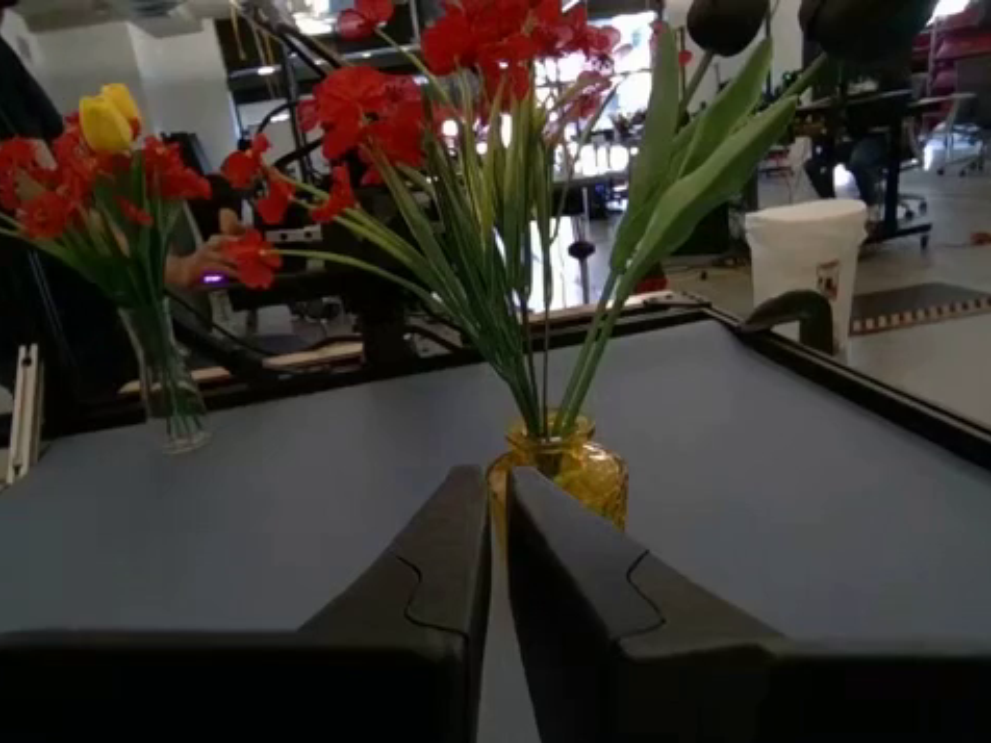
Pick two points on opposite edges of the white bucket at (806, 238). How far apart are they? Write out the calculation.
Actual span ≈ 39.3 cm
Edge pixels: (754, 275), (854, 275)
Span in pixels = 854 - 754 = 100 px
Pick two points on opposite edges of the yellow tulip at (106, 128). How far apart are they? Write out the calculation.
Actual span ≈ 3.9 cm
Edge pixels: (106, 98), (106, 152)
Span in pixels = 152 - 98 = 54 px
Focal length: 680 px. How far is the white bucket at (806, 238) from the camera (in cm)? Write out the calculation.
Distance from the camera = focal length * actual span / span in pixels = 680 * 39.3 / 100 = 267.2 cm
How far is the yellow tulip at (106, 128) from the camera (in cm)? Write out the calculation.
Distance from the camera = focal length * actual span / span in pixels = 680 * 3.9 / 54 = 49.1 cm
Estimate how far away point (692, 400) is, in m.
0.580
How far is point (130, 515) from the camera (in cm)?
53.2
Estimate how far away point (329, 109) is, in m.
0.340
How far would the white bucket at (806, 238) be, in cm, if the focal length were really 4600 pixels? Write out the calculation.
Distance from the camera = focal length * actual span / span in pixels = 4600 * 39.3 / 100 = 1807.8 cm
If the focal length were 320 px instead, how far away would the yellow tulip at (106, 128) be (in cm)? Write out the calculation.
Distance from the camera = focal length * actual span / span in pixels = 320 * 3.9 / 54 = 23.1 cm
